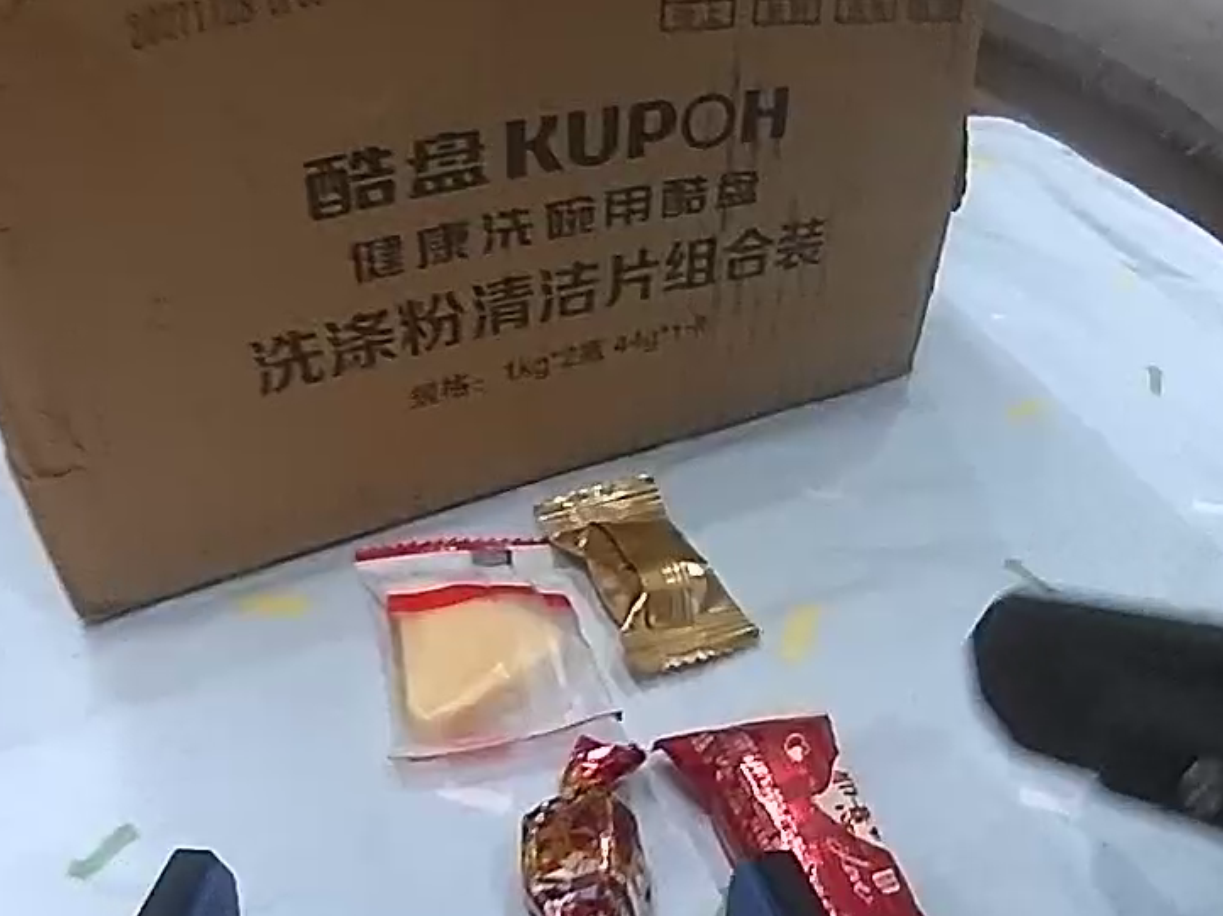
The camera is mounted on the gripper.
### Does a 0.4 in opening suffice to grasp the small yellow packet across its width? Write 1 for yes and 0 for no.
0

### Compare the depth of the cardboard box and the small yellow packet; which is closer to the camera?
The cardboard box is nearer.

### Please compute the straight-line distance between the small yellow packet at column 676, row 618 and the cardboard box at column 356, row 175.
My estimate is 4 in.

